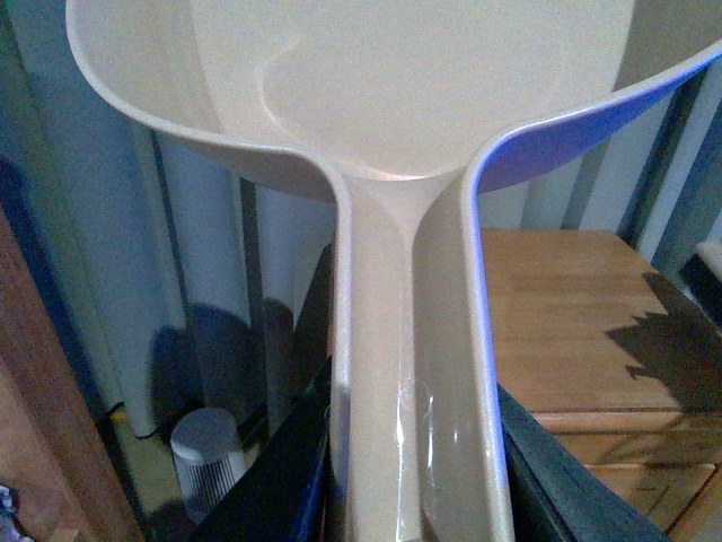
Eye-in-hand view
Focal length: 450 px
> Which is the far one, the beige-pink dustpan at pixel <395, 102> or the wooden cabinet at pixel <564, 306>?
wooden cabinet
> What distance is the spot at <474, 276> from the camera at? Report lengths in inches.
3.1
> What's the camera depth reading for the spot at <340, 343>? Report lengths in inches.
3.1
